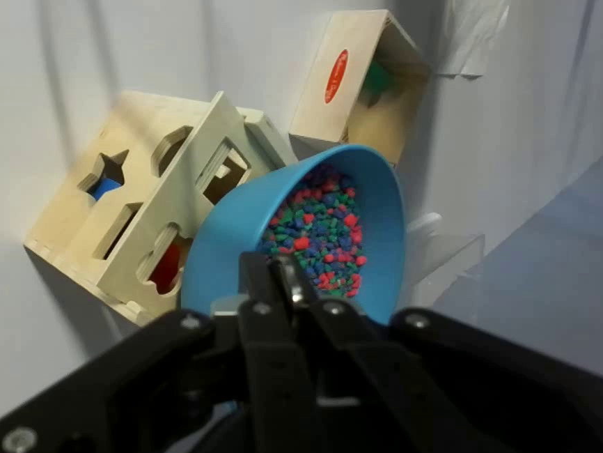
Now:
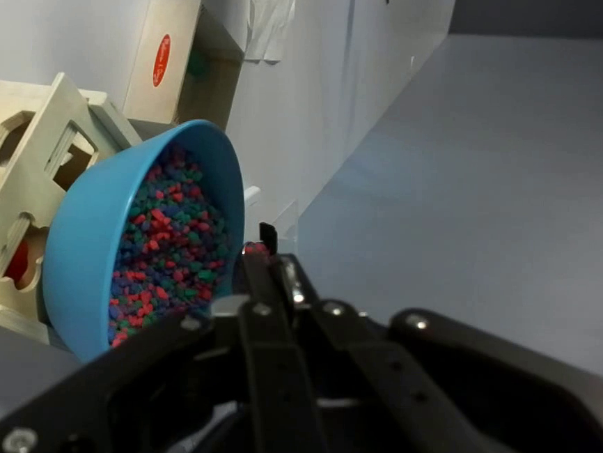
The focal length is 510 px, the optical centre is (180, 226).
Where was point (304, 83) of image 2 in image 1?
[513, 101]
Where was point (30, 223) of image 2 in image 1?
[178, 233]
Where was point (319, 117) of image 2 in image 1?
[530, 140]
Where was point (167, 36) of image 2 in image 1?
[345, 51]
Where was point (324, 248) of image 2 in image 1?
[521, 292]
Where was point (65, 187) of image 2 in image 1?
[214, 201]
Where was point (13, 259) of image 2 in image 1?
[158, 265]
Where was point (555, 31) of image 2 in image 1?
out of view
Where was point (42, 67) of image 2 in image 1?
[210, 84]
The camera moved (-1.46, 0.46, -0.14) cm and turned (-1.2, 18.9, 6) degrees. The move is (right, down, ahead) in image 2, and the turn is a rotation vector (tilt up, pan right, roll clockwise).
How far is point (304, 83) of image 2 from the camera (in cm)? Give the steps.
Match in image 1: (513, 101)
Lens distortion: small
Without the rotation = (513, 101) rotated by (1.2, -18.9, -6) degrees = (298, 85)
Shift in x = 298 − 304 = -6 px, too small to triangulate
Estimated depth ≈ 104.0 cm
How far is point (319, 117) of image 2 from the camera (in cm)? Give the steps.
Match in image 1: (530, 140)
Lens distortion: small
Without the rotation = (530, 140) rotated by (1.2, -18.9, -6) degrees = (314, 119)
Shift in x = 314 − 319 = -5 px, too small to triangulate
Estimated depth ≈ 119.4 cm
